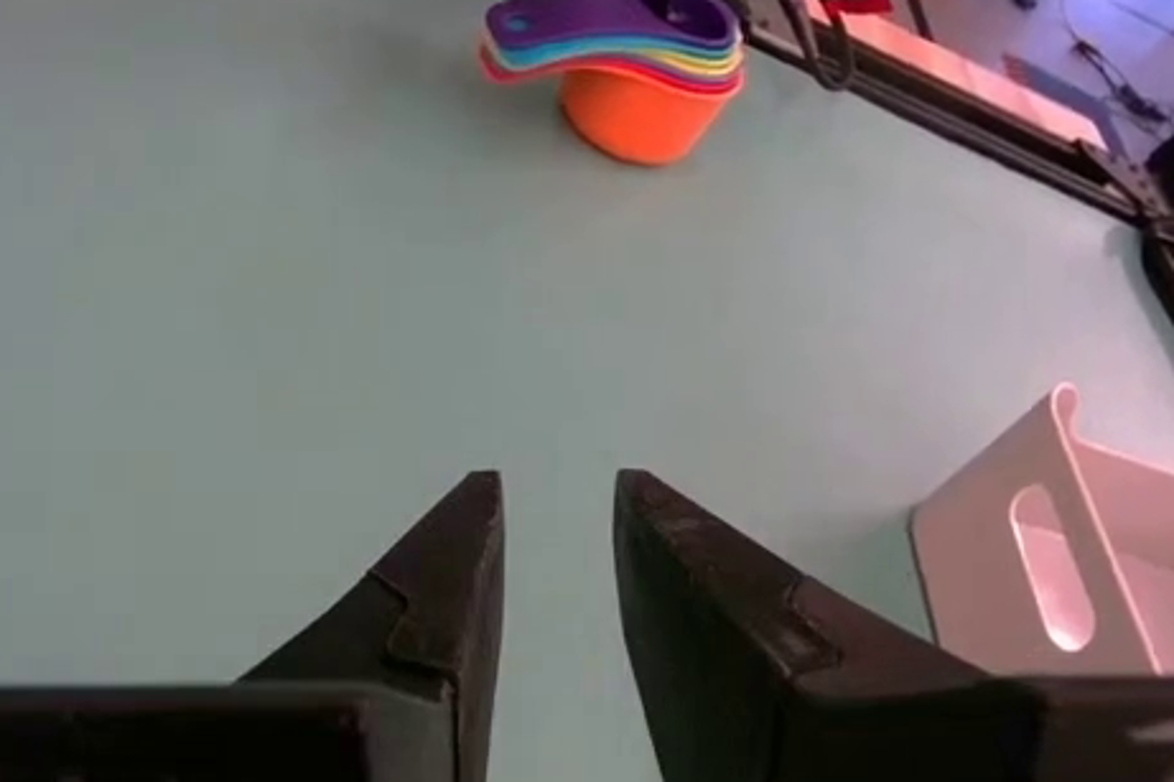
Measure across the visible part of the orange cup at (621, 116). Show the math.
Physical span ~ 7.4 cm
Edge pixels: (567, 114), (712, 122)
Span in the image = sqrt((712 - 567)**2 + (122 - 114)**2) = 145 px
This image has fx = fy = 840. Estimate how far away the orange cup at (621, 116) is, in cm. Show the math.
Depth = focal length * physical span / span in the image = 840 * 7.4 / 145 = 42.9 cm
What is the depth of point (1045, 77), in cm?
320.4
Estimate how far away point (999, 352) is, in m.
0.455
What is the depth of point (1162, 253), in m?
0.566
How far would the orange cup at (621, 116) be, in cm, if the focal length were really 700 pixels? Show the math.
Depth = focal length * physical span / span in the image = 700 * 7.4 / 145 = 35.7 cm
